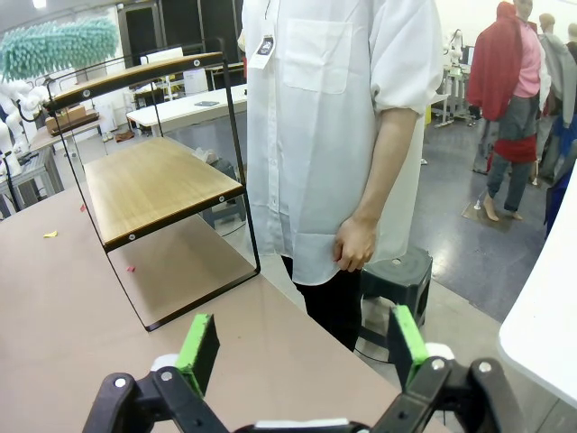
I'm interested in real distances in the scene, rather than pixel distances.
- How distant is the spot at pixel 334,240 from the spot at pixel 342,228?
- 0.061 m
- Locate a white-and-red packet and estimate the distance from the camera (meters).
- I can't spot any white-and-red packet.
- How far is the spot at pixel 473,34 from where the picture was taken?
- 3.317 m
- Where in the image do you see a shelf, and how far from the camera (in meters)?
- 154,185, 0.475 m
